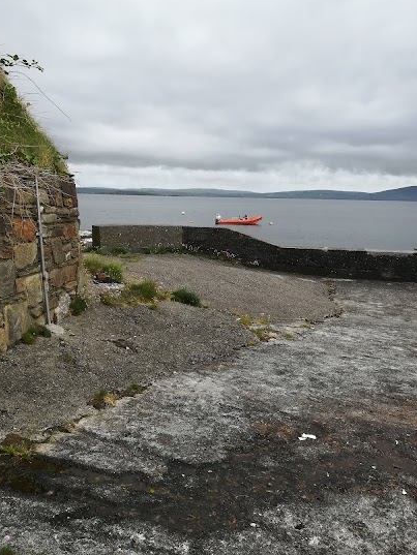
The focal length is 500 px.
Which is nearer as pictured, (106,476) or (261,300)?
(106,476)

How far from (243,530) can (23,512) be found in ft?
4.98

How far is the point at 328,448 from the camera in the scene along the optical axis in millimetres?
4605

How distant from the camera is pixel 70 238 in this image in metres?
7.89

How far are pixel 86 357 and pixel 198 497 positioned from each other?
3.11 meters

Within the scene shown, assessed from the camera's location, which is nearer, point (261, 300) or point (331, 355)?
point (331, 355)

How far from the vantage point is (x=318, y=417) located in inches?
208

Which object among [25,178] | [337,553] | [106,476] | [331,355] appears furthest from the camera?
[331,355]

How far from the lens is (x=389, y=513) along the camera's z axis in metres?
3.64

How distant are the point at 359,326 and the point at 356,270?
6.28m

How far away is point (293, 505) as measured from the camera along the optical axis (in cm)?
368

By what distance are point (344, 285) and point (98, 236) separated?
7.60 m

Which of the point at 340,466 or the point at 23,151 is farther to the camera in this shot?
the point at 23,151

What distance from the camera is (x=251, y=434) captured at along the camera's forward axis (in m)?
4.82

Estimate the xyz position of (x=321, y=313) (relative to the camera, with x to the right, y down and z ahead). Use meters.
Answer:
(2.47, 0.80, 11.01)

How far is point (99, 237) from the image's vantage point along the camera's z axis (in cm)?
1568

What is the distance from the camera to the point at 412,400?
19.4ft

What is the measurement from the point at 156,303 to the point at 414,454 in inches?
213

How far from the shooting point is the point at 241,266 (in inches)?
649

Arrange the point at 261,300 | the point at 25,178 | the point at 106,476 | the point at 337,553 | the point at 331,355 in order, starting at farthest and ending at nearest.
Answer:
1. the point at 261,300
2. the point at 331,355
3. the point at 25,178
4. the point at 106,476
5. the point at 337,553

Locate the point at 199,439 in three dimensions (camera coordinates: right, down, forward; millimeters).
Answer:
(-87, 1522, 4661)

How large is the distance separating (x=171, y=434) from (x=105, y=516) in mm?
1359

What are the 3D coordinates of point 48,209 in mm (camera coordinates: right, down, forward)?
(-2223, -944, 6970)
